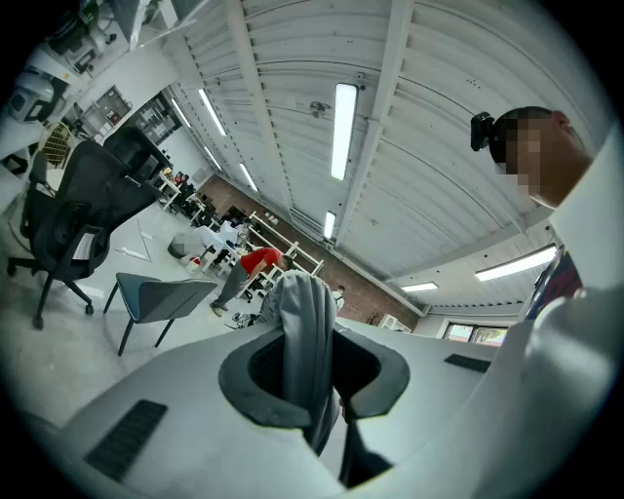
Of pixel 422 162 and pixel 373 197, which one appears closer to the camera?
pixel 422 162

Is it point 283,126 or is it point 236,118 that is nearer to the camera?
point 283,126

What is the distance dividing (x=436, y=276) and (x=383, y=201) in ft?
7.416

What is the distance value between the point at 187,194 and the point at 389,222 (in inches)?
243.57

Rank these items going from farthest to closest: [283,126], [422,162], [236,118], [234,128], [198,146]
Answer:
1. [198,146]
2. [234,128]
3. [236,118]
4. [283,126]
5. [422,162]

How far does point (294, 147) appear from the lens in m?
2.653

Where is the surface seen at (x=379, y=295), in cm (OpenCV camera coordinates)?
(238.9, 172.9, 475.5)

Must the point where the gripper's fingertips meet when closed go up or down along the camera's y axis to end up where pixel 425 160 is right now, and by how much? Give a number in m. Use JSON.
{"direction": "up", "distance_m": 1.070}

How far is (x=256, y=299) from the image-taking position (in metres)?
3.801

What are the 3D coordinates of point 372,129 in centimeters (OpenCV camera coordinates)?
(67.1, -128.6, 129.0)

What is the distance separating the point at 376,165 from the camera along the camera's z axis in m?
1.870

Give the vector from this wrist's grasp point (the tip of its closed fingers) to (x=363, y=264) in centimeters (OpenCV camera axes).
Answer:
(176.4, 56.7, 477.1)

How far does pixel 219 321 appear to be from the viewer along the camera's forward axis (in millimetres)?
1783

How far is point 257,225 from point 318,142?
3.936 metres

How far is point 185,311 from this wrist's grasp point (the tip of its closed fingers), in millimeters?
1097

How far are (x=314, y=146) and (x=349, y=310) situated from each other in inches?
184.77

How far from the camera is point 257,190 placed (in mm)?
5144

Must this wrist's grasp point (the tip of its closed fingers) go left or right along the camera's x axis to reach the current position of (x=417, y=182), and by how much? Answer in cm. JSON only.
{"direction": "right", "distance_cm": 141.6}

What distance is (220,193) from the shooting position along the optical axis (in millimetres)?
5609

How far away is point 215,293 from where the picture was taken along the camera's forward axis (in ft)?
7.807

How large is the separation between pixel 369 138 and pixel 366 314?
4864 mm

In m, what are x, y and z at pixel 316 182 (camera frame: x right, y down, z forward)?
(0.112, -1.467, 3.220)

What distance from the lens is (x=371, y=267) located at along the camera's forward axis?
190.37 inches

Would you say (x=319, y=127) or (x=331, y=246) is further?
(x=331, y=246)

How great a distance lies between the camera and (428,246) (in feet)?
7.763

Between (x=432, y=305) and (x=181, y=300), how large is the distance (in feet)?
20.499

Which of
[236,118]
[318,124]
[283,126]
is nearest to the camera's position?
[318,124]
